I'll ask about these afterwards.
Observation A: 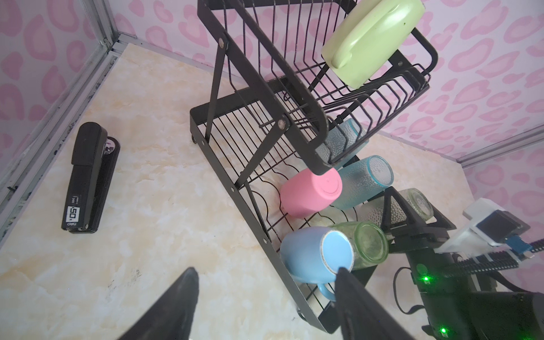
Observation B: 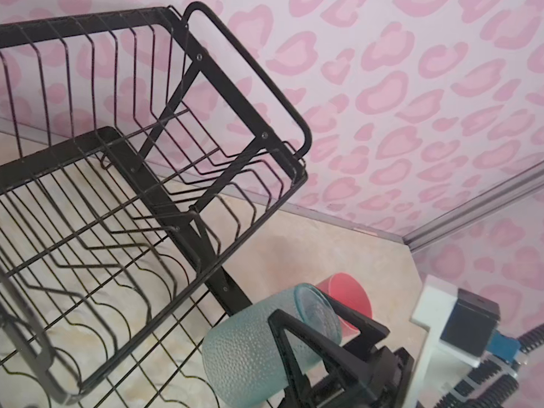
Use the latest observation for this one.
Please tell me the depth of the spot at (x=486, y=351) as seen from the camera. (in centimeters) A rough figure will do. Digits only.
28

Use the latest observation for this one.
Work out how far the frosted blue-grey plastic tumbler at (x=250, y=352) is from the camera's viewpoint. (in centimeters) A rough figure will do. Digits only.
34

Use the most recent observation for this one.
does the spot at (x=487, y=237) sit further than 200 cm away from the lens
no

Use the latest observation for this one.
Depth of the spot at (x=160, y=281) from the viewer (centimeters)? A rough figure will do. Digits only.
46

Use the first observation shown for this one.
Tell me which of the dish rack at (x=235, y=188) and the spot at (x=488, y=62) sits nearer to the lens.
dish rack at (x=235, y=188)

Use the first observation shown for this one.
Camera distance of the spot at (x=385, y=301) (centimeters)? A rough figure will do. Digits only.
40

